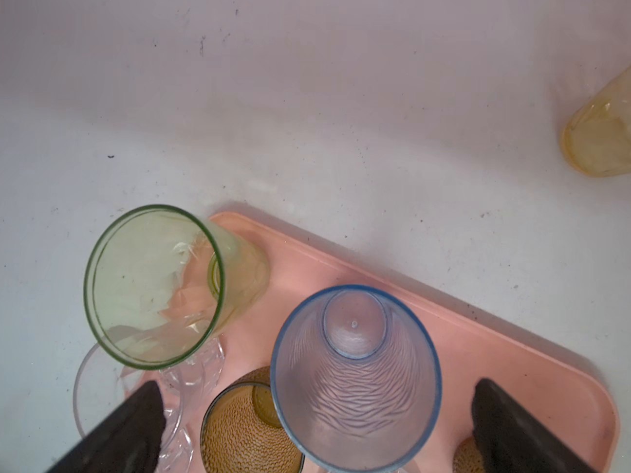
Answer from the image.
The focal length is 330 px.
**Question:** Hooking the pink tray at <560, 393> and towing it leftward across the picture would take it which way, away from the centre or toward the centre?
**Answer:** Toward the centre.

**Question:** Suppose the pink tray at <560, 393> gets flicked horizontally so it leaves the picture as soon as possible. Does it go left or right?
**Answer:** Right.

